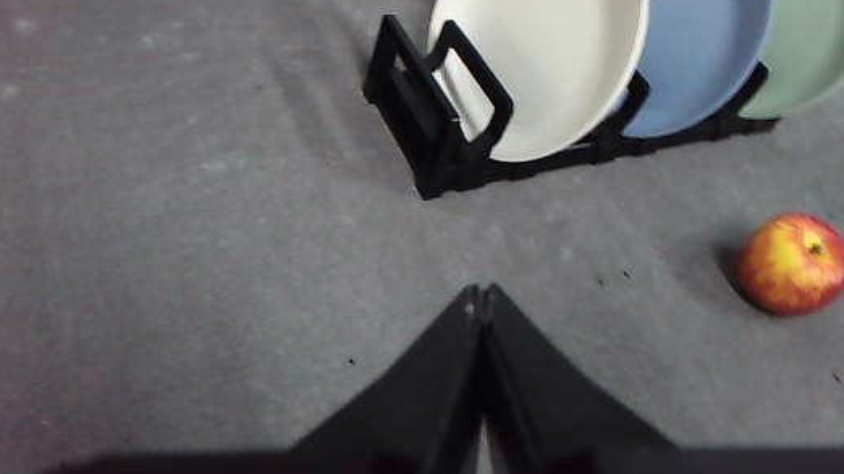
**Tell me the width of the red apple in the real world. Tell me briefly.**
Around 8.0 cm across.

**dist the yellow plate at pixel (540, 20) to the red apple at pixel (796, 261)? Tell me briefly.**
Around 25.7 cm, point to point.

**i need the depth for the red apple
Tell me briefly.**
That's 51.9 cm.

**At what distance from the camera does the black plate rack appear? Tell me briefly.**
Roughly 53.2 cm from the viewpoint.

